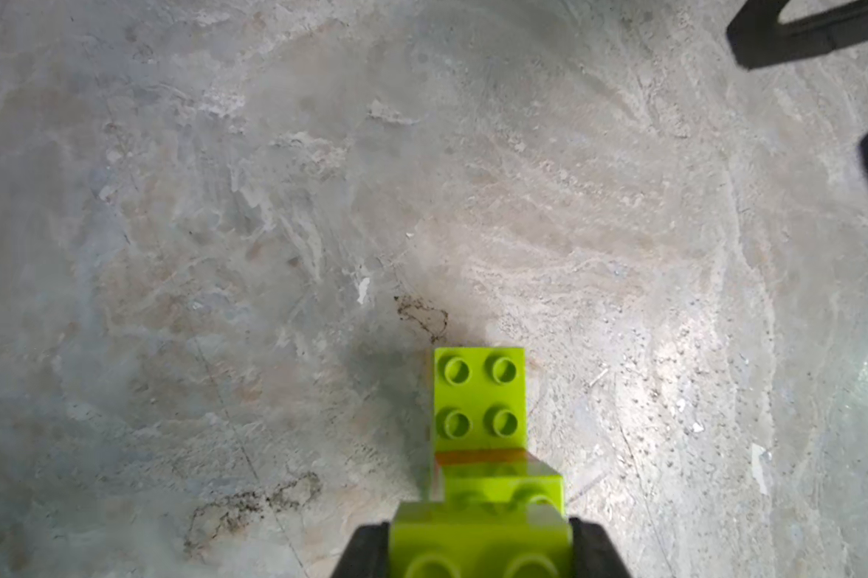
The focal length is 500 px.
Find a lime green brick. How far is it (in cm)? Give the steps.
Location: (480, 385)
Endpoints: (433, 399), (526, 398)
Span in pixels = sqrt((526 - 433)^2 + (399 - 398)^2) = 93 px
Actual span: about 3.4 cm
Distance = focal length * actual span / span in pixels = 500 * 3.4 / 93 = 18.3 cm
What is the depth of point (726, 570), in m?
0.231
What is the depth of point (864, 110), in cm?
28.2
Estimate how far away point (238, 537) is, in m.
0.203
